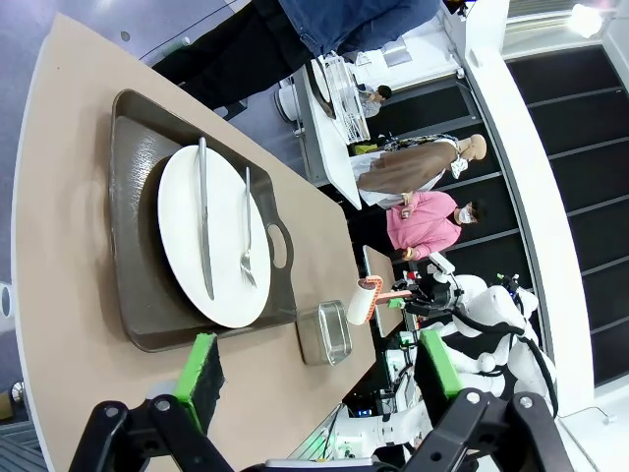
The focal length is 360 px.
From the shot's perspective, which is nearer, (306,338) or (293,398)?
(293,398)

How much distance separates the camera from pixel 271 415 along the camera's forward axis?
0.505 metres

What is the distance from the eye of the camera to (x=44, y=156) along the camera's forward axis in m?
0.252

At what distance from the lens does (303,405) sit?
0.612 m

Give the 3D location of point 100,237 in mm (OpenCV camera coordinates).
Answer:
(-207, -4, 304)

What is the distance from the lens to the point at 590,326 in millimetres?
3369

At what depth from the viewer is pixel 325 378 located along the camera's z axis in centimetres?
75.2

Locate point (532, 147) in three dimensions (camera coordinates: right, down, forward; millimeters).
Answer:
(2732, -1170, 3793)

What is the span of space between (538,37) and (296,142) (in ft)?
11.925

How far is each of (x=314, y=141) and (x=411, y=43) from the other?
3.627 meters

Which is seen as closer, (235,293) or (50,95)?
(50,95)

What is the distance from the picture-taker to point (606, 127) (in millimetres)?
3348

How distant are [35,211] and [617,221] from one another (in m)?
5.044

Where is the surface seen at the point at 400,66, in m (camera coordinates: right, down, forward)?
(1.118, -2.262, 4.153)

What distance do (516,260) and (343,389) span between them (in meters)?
4.107

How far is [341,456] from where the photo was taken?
1005 mm

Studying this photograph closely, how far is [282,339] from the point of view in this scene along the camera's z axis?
611 mm

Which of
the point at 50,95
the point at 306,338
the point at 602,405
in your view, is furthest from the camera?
the point at 602,405

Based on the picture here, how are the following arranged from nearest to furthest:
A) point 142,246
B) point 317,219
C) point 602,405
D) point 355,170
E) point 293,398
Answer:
point 142,246
point 293,398
point 317,219
point 355,170
point 602,405

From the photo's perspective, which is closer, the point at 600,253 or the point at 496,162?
the point at 600,253

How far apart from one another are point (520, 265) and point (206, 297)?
14.983 ft

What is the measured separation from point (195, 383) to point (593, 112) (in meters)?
5.253

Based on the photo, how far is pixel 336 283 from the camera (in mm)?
1006
